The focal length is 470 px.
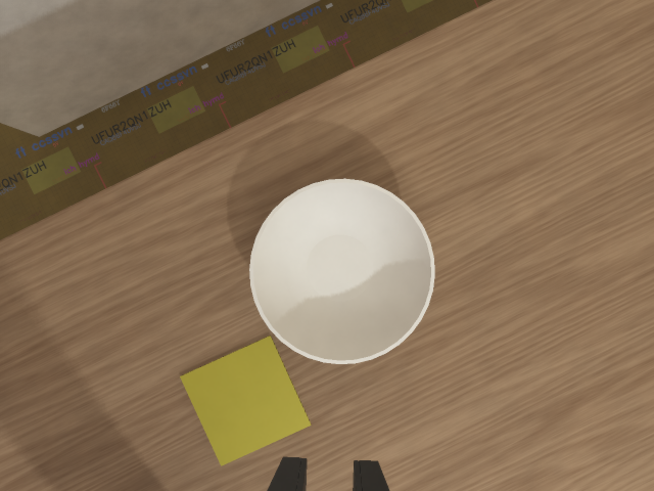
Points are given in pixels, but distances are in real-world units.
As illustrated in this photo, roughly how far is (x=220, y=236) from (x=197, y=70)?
75.3 centimetres

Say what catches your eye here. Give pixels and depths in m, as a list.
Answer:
- bowl (341, 271): 0.426 m
- tile (245, 400): 0.427 m

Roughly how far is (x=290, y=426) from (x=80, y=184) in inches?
33.93

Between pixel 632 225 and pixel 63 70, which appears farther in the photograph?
pixel 63 70

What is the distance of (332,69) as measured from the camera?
41.41 inches

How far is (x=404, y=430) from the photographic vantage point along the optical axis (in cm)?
43.3

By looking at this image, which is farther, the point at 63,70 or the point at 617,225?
the point at 63,70

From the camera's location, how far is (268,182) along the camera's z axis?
428 millimetres

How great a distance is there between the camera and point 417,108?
0.429 metres

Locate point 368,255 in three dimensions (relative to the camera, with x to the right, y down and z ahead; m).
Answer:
(0.038, 0.009, 0.426)

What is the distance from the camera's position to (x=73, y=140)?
3.431ft

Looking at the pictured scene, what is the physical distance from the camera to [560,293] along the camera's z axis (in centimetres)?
43.4

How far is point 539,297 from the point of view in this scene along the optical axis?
0.433 metres

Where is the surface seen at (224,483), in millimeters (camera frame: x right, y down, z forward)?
(-95, 219, 431)

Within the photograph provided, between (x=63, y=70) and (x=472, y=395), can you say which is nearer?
(x=472, y=395)

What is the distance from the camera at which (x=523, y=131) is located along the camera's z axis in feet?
1.413

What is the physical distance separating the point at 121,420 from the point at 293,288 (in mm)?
200

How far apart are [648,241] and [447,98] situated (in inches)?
9.01
